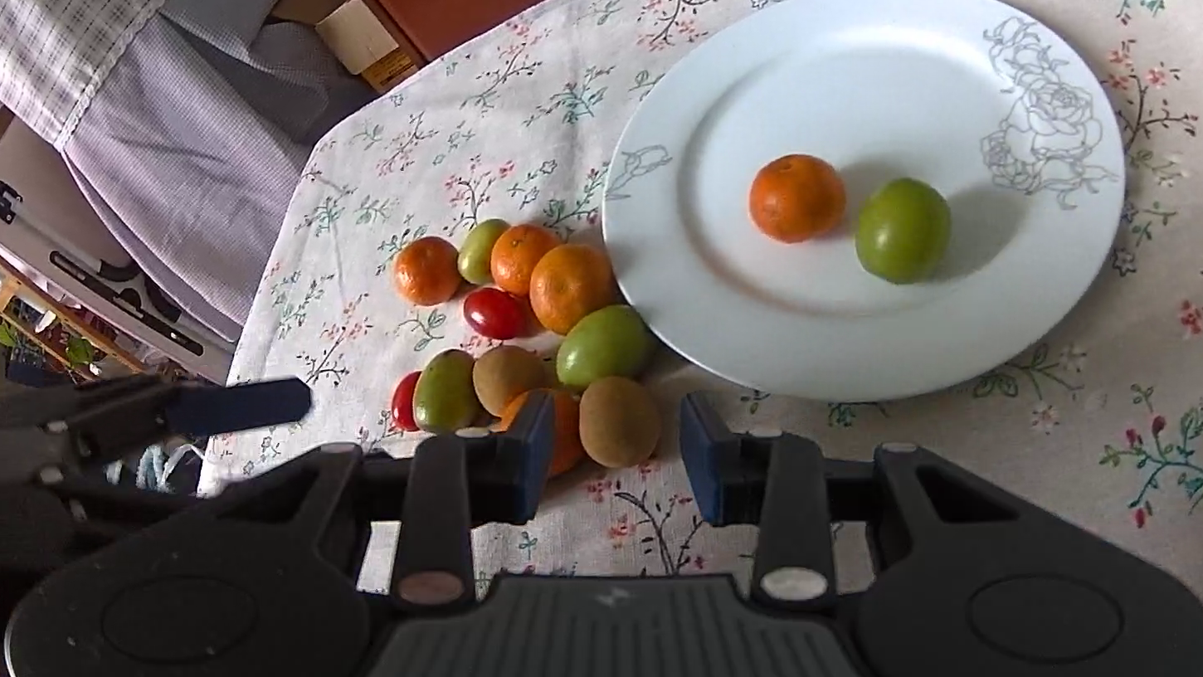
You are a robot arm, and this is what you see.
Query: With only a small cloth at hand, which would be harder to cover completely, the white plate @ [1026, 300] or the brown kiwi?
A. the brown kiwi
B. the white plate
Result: B.
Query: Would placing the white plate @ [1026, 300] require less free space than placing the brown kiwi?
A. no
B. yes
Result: A.
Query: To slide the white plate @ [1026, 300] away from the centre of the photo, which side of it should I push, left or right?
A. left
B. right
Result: A.
